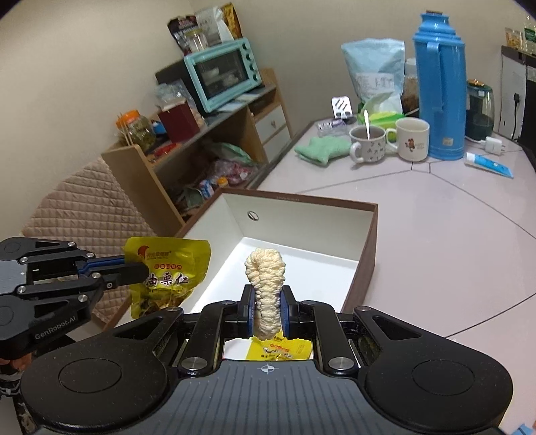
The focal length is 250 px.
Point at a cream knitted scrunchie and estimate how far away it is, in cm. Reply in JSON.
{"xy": [265, 266], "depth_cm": 13.7}
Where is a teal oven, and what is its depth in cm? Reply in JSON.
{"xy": [216, 74], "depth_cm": 101.2}
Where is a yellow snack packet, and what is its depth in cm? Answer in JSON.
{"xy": [177, 263], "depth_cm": 21.1}
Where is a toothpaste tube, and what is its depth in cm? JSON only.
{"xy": [475, 160], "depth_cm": 40.6}
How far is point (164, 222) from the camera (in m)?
0.970
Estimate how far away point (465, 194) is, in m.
0.382
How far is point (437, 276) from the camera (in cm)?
29.9
